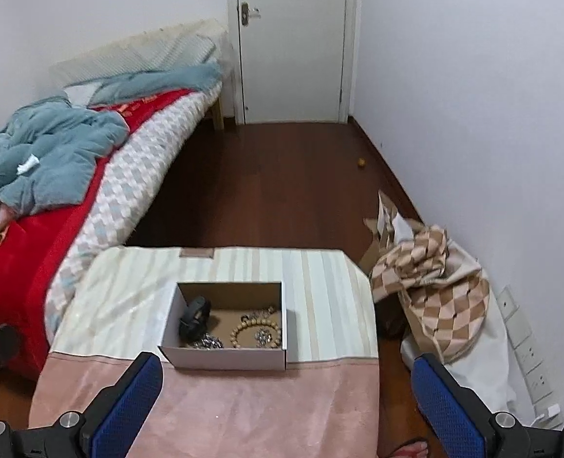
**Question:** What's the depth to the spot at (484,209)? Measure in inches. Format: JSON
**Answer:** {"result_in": 32.2}

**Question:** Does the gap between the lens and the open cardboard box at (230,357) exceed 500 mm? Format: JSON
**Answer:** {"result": false}

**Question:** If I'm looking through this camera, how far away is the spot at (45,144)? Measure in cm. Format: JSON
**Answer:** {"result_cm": 84.5}

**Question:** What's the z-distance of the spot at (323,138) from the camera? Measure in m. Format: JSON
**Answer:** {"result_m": 2.159}

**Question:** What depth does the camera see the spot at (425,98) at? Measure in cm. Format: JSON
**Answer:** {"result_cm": 113.6}

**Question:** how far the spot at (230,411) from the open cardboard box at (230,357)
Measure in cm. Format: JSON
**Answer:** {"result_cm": 8.2}

